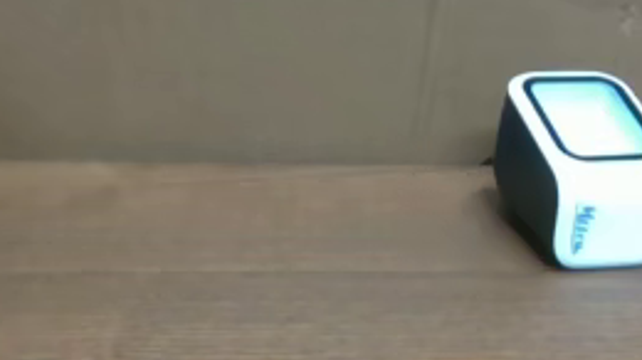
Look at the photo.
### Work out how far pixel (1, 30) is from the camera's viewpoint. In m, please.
Approximately 0.563 meters.

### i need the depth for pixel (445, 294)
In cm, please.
Its depth is about 46.9 centimeters.

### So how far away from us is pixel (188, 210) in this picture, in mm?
About 543 millimeters from the camera.

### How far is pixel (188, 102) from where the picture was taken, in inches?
23.7 inches.

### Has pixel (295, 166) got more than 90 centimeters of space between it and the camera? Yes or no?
no

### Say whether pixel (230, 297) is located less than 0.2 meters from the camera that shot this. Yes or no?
no

